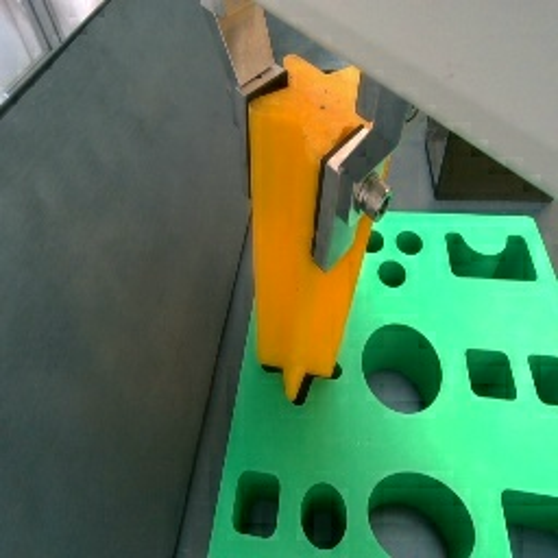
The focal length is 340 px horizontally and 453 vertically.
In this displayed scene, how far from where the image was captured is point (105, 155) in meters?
0.288

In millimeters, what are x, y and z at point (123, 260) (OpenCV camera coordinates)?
(-119, -13, 271)

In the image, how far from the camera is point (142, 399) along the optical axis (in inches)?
9.86

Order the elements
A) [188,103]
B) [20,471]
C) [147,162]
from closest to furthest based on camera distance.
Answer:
[20,471] < [147,162] < [188,103]

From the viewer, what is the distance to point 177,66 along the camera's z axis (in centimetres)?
38.3

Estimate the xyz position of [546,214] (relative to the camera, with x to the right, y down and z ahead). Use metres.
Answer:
(0.287, -0.053, 0.355)

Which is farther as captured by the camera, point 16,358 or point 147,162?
point 147,162

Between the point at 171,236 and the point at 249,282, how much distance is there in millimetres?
86

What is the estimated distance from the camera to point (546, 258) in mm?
266

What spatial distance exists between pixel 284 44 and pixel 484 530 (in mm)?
544

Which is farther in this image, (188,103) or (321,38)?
(188,103)

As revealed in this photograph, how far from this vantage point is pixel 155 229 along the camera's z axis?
11.84 inches

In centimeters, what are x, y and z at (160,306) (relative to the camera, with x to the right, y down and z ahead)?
(-9.3, 1.5, 28.2)

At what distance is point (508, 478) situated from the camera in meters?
0.193

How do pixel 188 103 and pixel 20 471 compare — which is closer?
pixel 20 471

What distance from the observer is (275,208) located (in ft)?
0.469

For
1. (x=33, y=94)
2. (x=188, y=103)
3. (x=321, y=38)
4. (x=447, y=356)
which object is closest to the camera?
(x=321, y=38)

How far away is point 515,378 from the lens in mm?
221

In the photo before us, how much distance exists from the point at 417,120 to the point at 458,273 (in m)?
0.232

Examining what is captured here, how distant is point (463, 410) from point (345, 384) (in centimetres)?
7.4

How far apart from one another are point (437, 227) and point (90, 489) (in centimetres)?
30.0

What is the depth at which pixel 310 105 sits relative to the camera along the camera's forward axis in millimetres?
129

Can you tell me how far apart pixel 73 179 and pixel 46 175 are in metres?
0.018
